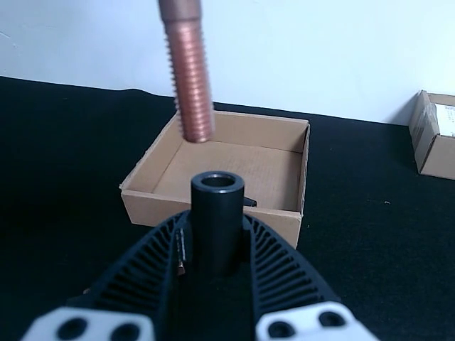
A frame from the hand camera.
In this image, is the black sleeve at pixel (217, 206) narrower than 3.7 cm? yes
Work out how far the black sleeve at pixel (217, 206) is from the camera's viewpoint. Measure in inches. 4.3 in
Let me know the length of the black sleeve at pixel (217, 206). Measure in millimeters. 39 mm
